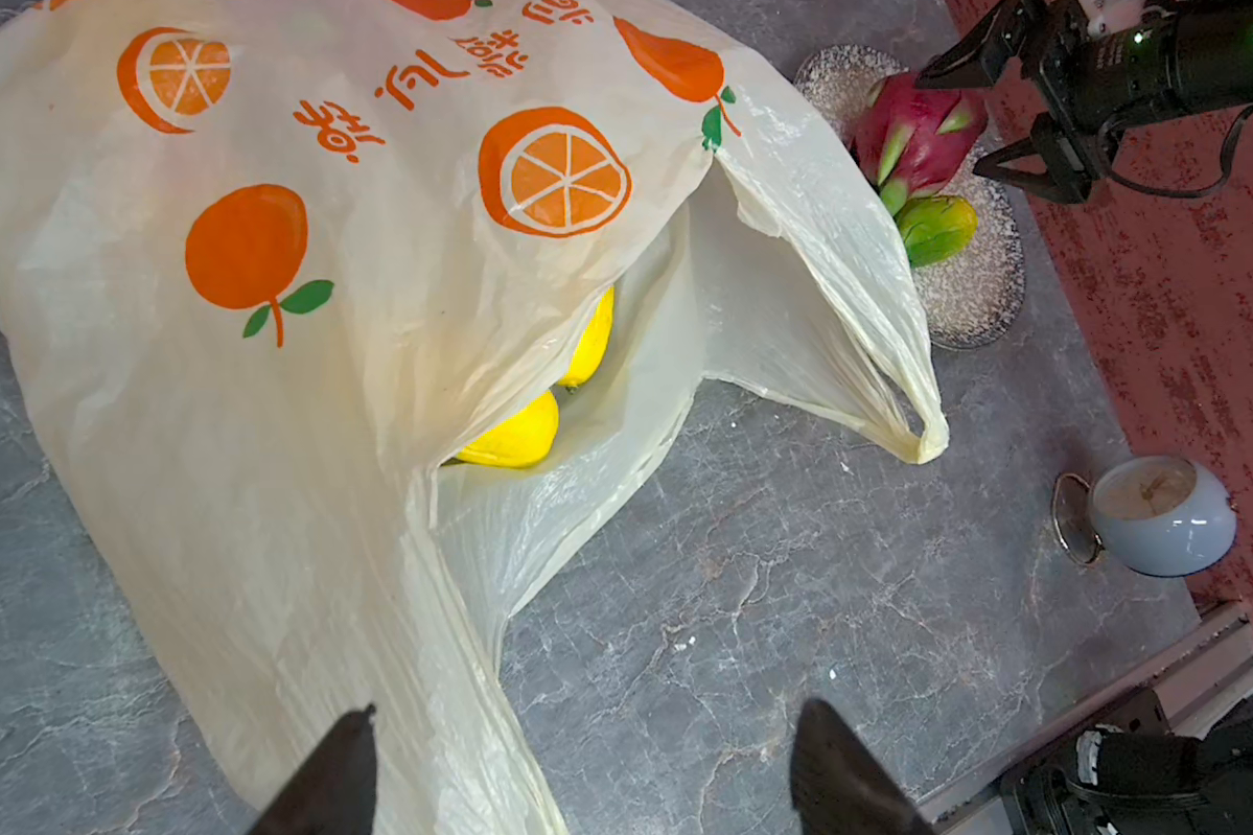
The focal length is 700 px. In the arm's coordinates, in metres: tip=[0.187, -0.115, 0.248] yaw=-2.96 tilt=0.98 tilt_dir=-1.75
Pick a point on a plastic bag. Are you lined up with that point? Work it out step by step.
Plastic bag: pixel (291, 182)
Spot straight below the gripper: (412, 713)
Offset right in the image: about -0.047 m
Offset up in the image: about 0.148 m
Image right, in the arm's axes = (cos(yaw), sin(yaw)) = (cos(-2.96), sin(-2.96)) = (-0.984, -0.181)
Image up, in the arm's axes = (-sin(yaw), cos(yaw)) = (0.181, -0.984)
Move = offset right * image right + offset up * image up = -0.047 * (-0.984, -0.181) + 0.148 * (0.181, -0.984) = (0.073, -0.137) m
New position = tip + move = (0.187, -0.115) + (0.073, -0.137) = (0.260, -0.252) m
Length of the move = sqrt(0.073^2 + (-0.137)^2) = 0.155 m
Lined up (within 0.02 m)? 0.155 >= 0.02, so no
